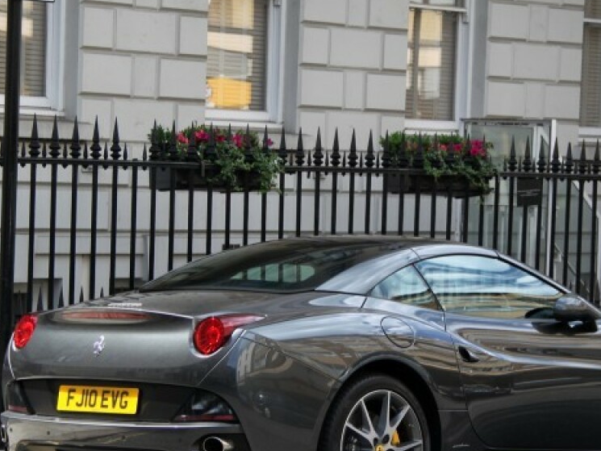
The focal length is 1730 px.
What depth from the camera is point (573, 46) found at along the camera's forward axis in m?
19.3

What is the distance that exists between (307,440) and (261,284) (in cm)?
107

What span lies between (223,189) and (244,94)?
11.9ft

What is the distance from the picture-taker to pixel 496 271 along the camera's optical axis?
29.4 feet

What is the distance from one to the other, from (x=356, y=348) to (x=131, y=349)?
1.01 meters

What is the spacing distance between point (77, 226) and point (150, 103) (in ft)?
4.69

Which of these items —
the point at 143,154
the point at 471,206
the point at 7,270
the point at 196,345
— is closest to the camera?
the point at 196,345

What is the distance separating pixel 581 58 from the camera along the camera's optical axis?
64.0 ft

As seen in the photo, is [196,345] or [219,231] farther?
[219,231]

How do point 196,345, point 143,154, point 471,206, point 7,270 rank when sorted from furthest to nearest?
point 471,206 > point 143,154 > point 7,270 > point 196,345

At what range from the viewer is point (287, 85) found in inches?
670

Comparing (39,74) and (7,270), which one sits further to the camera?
(39,74)

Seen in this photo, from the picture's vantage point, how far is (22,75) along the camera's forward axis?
50.1 ft

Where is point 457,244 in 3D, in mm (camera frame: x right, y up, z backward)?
(819, -97, -8991)

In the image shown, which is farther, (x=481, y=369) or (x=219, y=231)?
(x=219, y=231)

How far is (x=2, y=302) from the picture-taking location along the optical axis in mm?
9338

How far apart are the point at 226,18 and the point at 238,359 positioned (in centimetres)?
956

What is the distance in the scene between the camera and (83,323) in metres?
8.04

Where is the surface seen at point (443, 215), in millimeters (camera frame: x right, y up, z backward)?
(1478, 109, -17872)

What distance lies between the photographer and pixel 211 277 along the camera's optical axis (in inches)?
343

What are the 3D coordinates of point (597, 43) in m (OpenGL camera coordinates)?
(3.47, 2.13, -20.11)

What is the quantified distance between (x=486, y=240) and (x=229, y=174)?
4.27m

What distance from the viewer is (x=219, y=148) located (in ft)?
43.8
